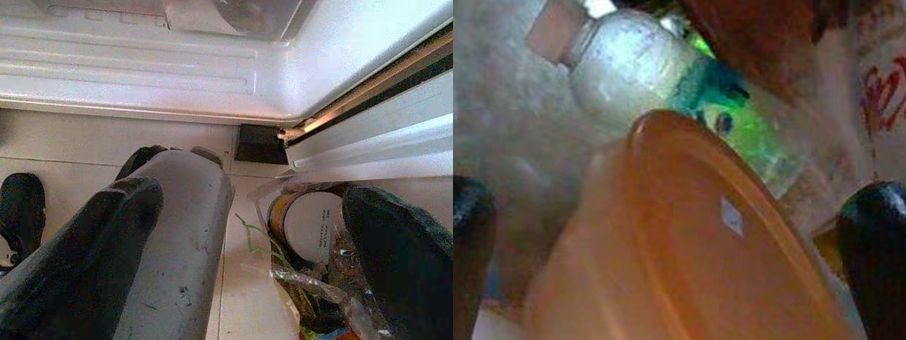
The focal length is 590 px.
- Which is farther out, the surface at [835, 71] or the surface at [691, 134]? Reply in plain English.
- The surface at [835, 71], it's more distant.
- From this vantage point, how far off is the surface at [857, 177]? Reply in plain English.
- It's roughly 0.319 m from the lens.
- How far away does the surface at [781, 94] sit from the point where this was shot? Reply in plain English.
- Estimated at 0.313 m.
